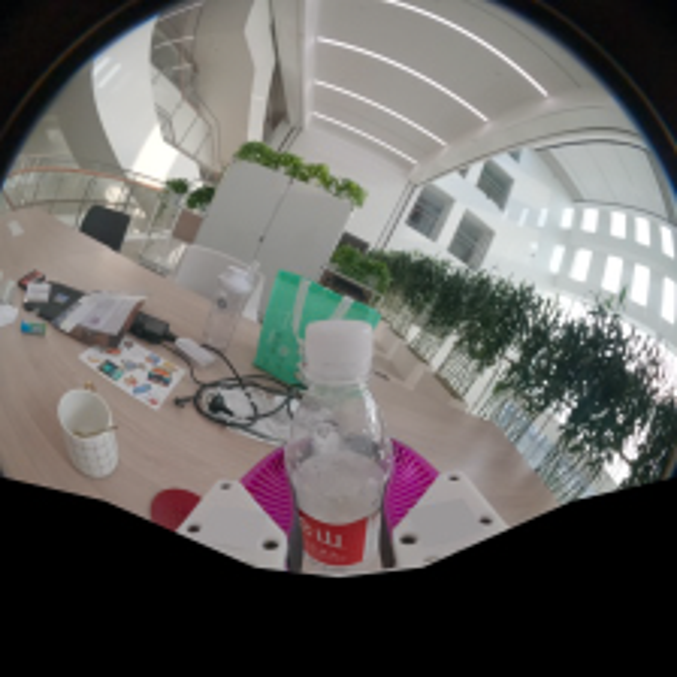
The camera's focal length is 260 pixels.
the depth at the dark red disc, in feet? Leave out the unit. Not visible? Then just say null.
0.7

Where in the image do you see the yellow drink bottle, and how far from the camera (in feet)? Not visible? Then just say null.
null

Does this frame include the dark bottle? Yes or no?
no

